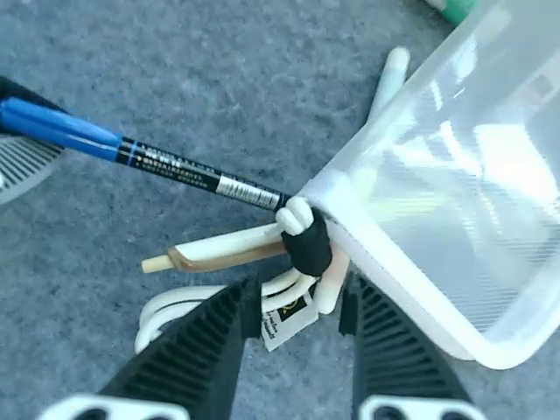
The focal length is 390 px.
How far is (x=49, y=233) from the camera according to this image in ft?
0.600

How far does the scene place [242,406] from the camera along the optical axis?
6.90 inches

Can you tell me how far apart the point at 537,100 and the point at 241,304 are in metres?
0.197

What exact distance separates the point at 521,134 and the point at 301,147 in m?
0.117

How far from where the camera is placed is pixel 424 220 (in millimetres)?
196

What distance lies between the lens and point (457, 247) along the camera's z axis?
195 millimetres

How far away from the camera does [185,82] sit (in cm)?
20.2

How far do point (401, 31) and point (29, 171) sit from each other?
190 mm

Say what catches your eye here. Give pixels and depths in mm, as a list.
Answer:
- pouch (455,201): 199 mm
- beige pen (220,254): 153 mm
- white pen (389,79): 201 mm

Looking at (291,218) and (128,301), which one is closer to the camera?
(291,218)

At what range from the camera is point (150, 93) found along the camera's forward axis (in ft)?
0.655

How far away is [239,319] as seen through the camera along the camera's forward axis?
0.110m

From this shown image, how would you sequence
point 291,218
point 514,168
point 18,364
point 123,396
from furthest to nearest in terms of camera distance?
1. point 514,168
2. point 18,364
3. point 291,218
4. point 123,396

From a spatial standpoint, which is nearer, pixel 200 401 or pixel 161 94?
pixel 200 401

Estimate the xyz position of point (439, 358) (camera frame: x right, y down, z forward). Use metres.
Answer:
(0.034, 0.034, 0.091)

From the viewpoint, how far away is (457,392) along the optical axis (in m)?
0.081

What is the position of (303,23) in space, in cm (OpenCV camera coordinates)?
(0.6, -10.1, 21.3)

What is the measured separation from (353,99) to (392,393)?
0.521ft
